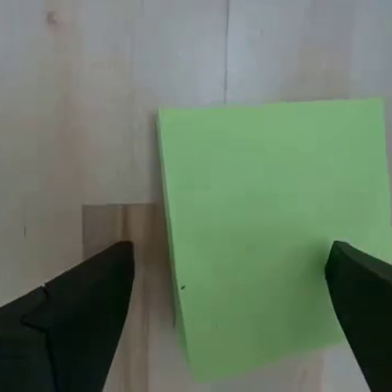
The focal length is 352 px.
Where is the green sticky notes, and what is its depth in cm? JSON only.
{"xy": [275, 230], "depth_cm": 10.7}
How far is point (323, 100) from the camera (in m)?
0.12
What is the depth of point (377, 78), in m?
0.12
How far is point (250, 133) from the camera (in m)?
0.10
